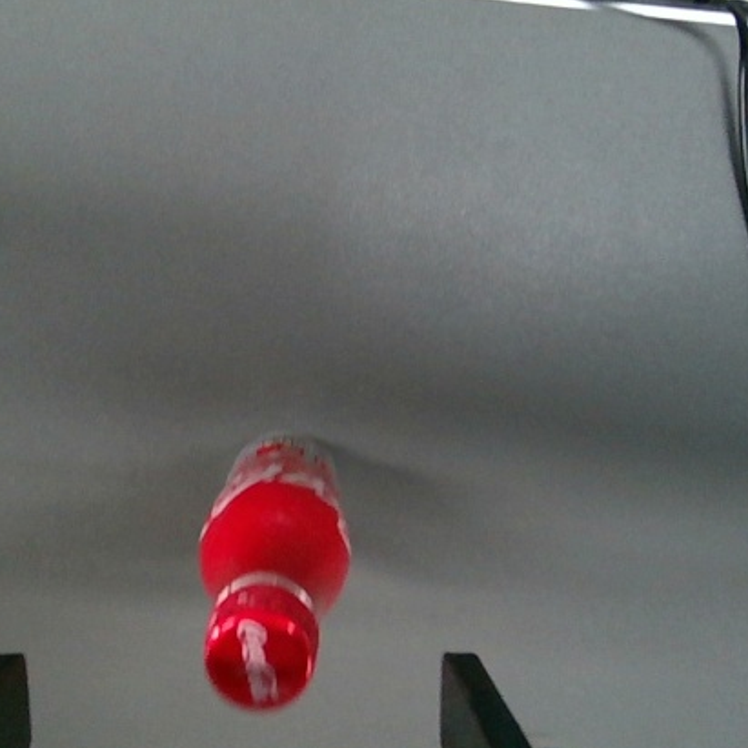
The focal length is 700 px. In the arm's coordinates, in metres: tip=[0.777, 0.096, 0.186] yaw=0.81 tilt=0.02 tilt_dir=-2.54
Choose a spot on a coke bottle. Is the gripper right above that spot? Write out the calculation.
Coke bottle: at (275, 548)
Going straight down, the gripper lands at: (231, 639)
Offset right in the picture ≈ 0.010 m
Offset up in the picture ≈ 0.011 m
Picture right, in the arm's axes = (cos(yaw), sin(yaw)) = (cos(0.81), sin(0.81)) = (0.689, 0.724)
Picture up, in the arm's axes = (-sin(yaw), cos(yaw)) = (-0.724, 0.689)
Move = offset right · picture right + offset up · picture up = 0.010 · (0.689, 0.724) + 0.011 · (-0.724, 0.689) = (-0.001, 0.015) m
Target = tip + move = (0.777, 0.096) + (-0.001, 0.015) = (0.776, 0.111) m
Length of the move = √((-0.001)² + 0.015²) = 0.015 m
Lined up (within 0.02 m)? 0.015 < 0.02, so yes
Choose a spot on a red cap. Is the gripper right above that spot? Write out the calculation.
Red cap: at (264, 630)
Going straight down, the gripper lands at: (231, 639)
Offset right in the picture ≈ 0.008 m
Offset up in the picture ≈ 0.002 m
Picture right, in the arm's axes = (cos(yaw), sin(yaw)) = (cos(0.81), sin(0.81)) = (0.689, 0.724)
Picture up, in the arm's axes = (-sin(yaw), cos(yaw)) = (-0.724, 0.689)
Move = offset right · picture right + offset up · picture up = 0.008 · (0.689, 0.724) + 0.002 · (-0.724, 0.689) = (0.004, 0.007) m
Target = tip + move = (0.777, 0.096) + (0.004, 0.007) = (0.781, 0.103) m
Length of the move = √(0.004² + 0.007²) = 0.008 m
Lined up (within 0.02 m)? 0.008 < 0.02, so yes
